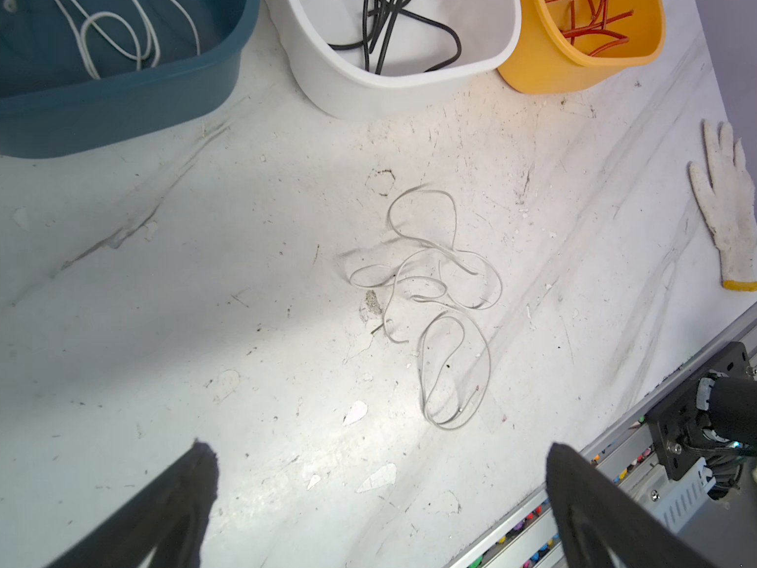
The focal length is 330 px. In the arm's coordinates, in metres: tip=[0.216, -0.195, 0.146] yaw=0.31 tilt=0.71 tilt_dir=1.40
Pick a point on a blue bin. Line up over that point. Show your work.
Blue bin: pixel (18, 104)
Going straight down, the gripper lands at: (306, 390)
Gap right in the image ≈ -0.119 m
Gap up in the image ≈ 0.112 m
Image right, in the arm's axes = (cos(yaw), sin(yaw)) = (cos(0.31), sin(0.31)) = (0.952, 0.305)
Image up, in the arm's axes = (-sin(yaw), cos(yaw)) = (-0.305, 0.952)
Move = gap right × image right + gap up × image up = -0.119 × (0.952, 0.305) + 0.112 × (-0.305, 0.952) = (-0.147, 0.070) m
Goal = tip + move = (0.216, -0.195) + (-0.147, 0.070) = (0.069, -0.125) m
Distance to move = √((-0.147)² + 0.070²) = 0.163 m
Already lined up (within 0.02 m)? 0.163 ≥ 0.02, so no
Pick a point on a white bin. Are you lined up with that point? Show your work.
White bin: pixel (336, 90)
Going straight down, the gripper lands at: (306, 390)
Gap right in the image ≈ 0.004 m
Gap up in the image ≈ 0.167 m
Image right, in the arm's axes = (cos(yaw), sin(yaw)) = (cos(0.31), sin(0.31)) = (0.952, 0.305)
Image up, in the arm's axes = (-sin(yaw), cos(yaw)) = (-0.305, 0.952)
Move = gap right × image right + gap up × image up = 0.004 × (0.952, 0.305) + 0.167 × (-0.305, 0.952) = (-0.047, 0.160) m
Goal = tip + move = (0.216, -0.195) + (-0.047, 0.160) = (0.169, -0.035) m
Distance to move = √((-0.047)² + 0.160²) = 0.167 m
Lined up (within 0.02 m)? 0.167 ≥ 0.02, so no
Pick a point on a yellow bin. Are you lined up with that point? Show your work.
Yellow bin: pixel (549, 66)
Going straight down, the gripper lands at: (306, 390)
Gap right in the image ≈ 0.175 m
Gap up in the image ≈ 0.231 m
Image right, in the arm's axes = (cos(yaw), sin(yaw)) = (cos(0.31), sin(0.31)) = (0.952, 0.305)
Image up, in the arm's axes = (-sin(yaw), cos(yaw)) = (-0.305, 0.952)
Move = gap right × image right + gap up × image up = 0.175 × (0.952, 0.305) + 0.231 × (-0.305, 0.952) = (0.096, 0.273) m
Goal = tip + move = (0.216, -0.195) + (0.096, 0.273) = (0.312, 0.078) m
Distance to move = √(0.096² + 0.273²) = 0.289 m
Lined up (within 0.02 m)? 0.289 ≥ 0.02, so no
